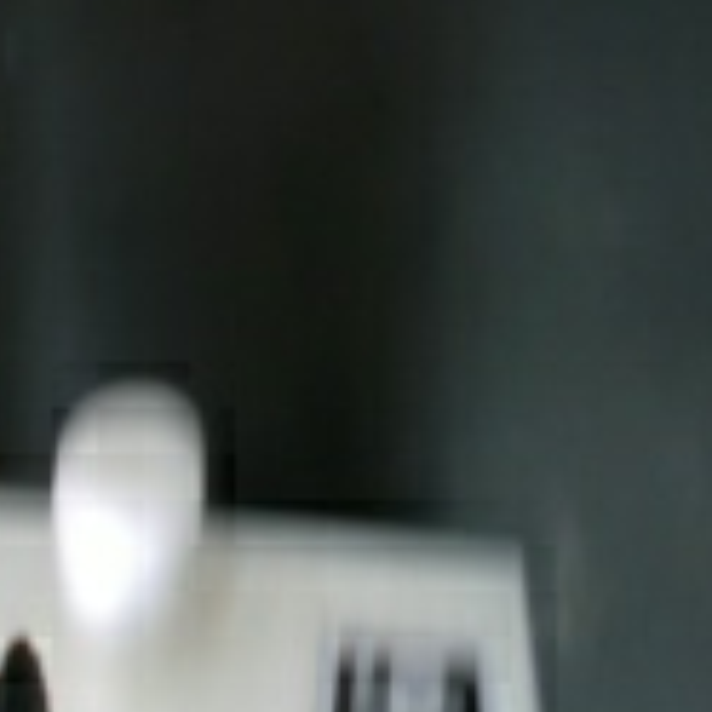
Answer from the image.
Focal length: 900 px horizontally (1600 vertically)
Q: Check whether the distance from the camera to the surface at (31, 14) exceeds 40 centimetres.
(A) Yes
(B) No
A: (B)
